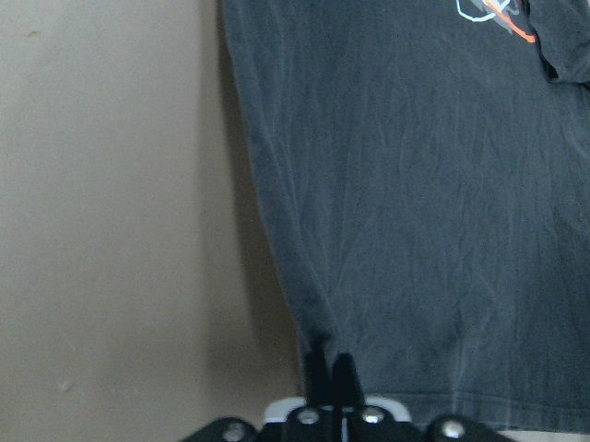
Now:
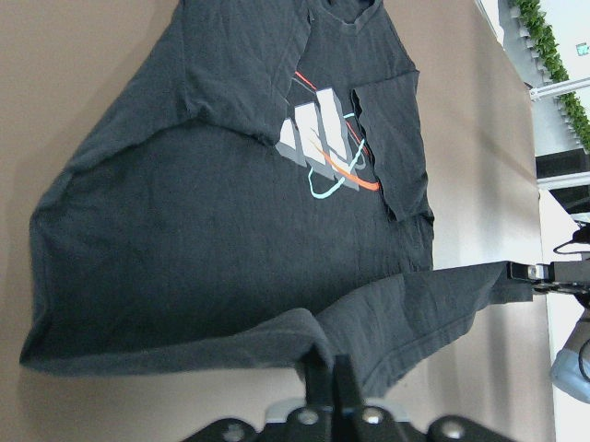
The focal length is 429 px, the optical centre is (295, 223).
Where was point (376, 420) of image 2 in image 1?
on the gripper
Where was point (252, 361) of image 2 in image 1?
moved
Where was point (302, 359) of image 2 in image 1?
on the gripper
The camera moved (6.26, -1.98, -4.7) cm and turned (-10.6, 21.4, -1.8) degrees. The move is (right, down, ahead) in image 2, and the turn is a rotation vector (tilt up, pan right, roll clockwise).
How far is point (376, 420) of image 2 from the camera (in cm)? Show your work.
Match in image 1: it moves with the camera, so can't triangulate
Depth by eye ≈ 11.0 cm
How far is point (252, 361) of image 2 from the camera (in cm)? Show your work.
Match in image 1: it moved, so can't triangulate
Depth by eye ≈ 18.6 cm
